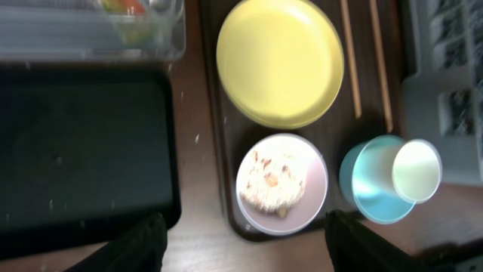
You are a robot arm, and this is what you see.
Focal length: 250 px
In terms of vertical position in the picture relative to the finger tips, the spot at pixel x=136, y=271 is further down.
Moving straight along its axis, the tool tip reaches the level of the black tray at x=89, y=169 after 6.7 in.
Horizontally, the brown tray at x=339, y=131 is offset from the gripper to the right.
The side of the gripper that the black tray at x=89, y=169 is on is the left.
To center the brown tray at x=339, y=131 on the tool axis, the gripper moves 5.8 in right and 3.3 in down.
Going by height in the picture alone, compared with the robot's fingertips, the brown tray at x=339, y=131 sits higher.
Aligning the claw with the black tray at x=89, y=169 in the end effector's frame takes 7.2 in left and 3.5 in down.
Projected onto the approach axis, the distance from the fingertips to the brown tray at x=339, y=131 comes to 10.6 in.
